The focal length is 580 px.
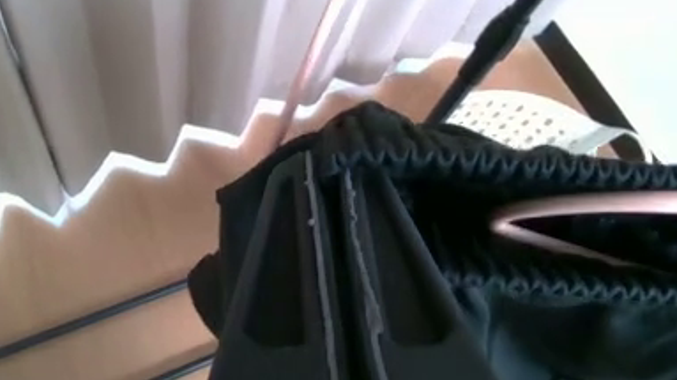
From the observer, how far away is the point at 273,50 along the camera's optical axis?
1284 millimetres

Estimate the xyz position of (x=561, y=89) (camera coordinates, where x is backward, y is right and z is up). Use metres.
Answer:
(-1.784, 0.648, 0.296)

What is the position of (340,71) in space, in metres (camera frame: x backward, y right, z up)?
(-1.478, -0.003, 0.298)

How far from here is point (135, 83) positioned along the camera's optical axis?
1.095 meters

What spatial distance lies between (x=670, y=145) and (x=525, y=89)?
15.74 inches

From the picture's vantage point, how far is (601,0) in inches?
64.77

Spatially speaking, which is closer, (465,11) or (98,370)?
(98,370)

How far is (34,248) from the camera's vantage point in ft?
3.887

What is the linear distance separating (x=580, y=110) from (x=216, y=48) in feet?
3.710

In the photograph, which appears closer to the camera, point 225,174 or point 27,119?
point 27,119

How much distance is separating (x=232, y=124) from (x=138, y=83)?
1.091ft

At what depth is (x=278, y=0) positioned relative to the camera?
3.708 feet

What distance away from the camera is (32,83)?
0.901 m

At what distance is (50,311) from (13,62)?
548 millimetres

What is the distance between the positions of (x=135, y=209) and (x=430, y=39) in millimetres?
861

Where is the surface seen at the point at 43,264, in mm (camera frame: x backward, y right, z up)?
(-1174, -634, -160)

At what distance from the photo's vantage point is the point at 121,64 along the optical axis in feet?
3.412

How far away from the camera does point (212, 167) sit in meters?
1.384

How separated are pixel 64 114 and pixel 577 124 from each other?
3.425ft

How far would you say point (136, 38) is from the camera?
98.0cm
